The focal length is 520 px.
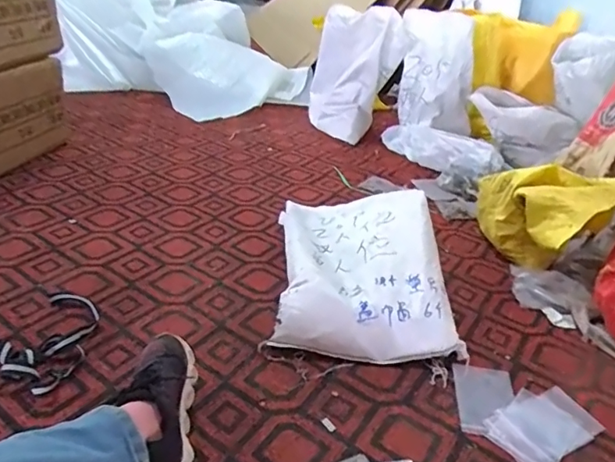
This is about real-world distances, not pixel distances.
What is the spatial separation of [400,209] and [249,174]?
565 millimetres

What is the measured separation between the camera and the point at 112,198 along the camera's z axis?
136.6 cm

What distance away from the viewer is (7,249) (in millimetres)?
1203

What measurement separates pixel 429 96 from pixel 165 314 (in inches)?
46.49

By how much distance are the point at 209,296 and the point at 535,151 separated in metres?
1.265

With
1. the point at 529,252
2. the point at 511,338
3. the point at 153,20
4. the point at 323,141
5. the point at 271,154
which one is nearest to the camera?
the point at 511,338

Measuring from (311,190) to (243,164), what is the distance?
0.238m

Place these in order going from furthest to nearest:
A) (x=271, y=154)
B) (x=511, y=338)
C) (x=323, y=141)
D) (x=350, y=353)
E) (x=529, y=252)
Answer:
(x=323, y=141)
(x=271, y=154)
(x=529, y=252)
(x=511, y=338)
(x=350, y=353)

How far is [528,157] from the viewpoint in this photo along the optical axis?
1768 mm

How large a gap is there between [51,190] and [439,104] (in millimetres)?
1239

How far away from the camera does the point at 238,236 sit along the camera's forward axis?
1277mm

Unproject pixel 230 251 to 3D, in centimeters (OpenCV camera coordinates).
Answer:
(-18.1, 4.9, 122.9)

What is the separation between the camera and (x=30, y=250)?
3.814ft

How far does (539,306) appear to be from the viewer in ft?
3.674

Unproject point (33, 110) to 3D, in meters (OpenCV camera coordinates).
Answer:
(-0.735, -0.324, 1.402)

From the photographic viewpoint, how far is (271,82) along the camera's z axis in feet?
7.327

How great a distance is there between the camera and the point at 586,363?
3.180 ft

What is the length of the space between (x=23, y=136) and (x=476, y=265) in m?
1.262

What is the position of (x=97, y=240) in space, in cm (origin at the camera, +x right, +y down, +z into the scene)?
(-49.3, 2.3, 122.2)

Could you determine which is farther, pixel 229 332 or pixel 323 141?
pixel 323 141

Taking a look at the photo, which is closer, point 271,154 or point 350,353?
point 350,353

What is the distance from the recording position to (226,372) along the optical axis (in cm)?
88.3

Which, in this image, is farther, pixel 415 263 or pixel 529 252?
pixel 529 252
